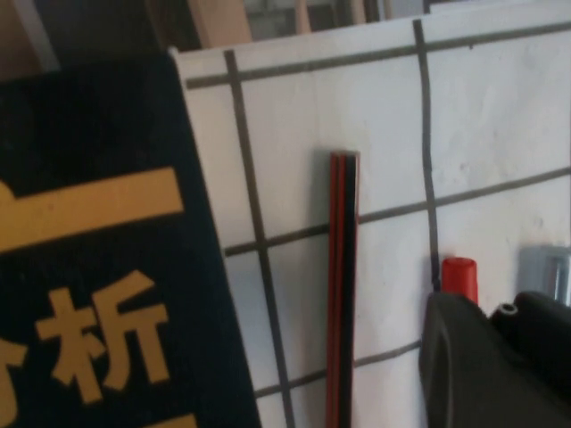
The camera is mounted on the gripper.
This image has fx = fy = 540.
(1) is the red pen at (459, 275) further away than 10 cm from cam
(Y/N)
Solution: Y.
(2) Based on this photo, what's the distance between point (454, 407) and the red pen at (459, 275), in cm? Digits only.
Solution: 8.5
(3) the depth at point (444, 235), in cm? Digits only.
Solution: 15.8
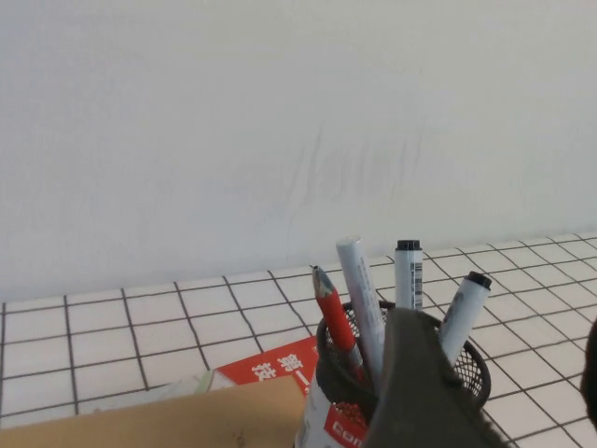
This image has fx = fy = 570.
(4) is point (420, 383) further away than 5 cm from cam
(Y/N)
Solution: Y.
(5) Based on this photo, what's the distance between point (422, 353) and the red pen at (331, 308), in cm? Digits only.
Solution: 17.5
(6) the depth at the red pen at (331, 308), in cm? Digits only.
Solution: 26.5
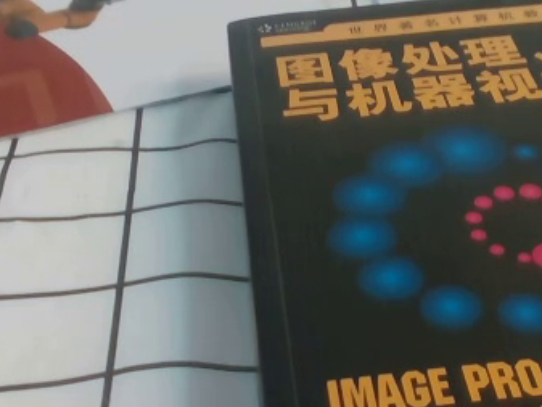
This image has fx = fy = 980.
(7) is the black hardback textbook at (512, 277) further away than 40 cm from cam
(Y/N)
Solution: N.
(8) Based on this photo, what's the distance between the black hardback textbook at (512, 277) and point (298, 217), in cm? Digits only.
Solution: 6.7
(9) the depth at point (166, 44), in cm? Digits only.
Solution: 44.8
